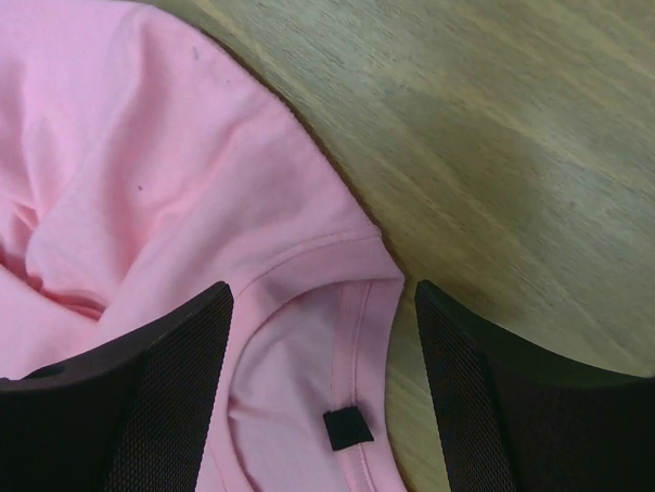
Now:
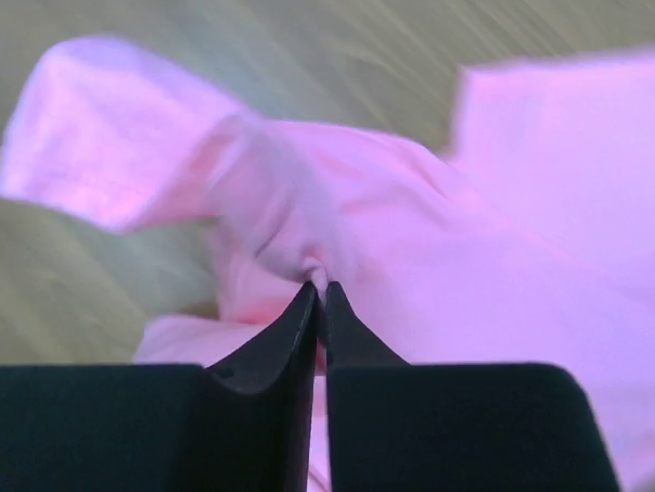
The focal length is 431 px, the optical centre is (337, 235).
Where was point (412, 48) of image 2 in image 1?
out of view
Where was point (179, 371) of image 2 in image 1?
on the gripper
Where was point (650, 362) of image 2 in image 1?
out of view
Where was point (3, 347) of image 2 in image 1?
out of view
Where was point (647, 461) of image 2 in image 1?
out of view
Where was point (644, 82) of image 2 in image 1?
out of view
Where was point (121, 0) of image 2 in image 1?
out of view
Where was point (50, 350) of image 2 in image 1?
out of view
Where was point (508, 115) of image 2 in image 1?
out of view
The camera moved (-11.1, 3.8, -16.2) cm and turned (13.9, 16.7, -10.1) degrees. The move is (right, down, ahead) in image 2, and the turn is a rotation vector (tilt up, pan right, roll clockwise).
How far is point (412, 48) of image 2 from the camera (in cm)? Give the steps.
In image 1: out of view, so can't triangulate
Estimated depth ≈ 32.1 cm
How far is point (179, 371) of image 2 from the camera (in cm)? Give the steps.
In image 1: it moves with the camera, so can't triangulate
Estimated depth ≈ 3.4 cm
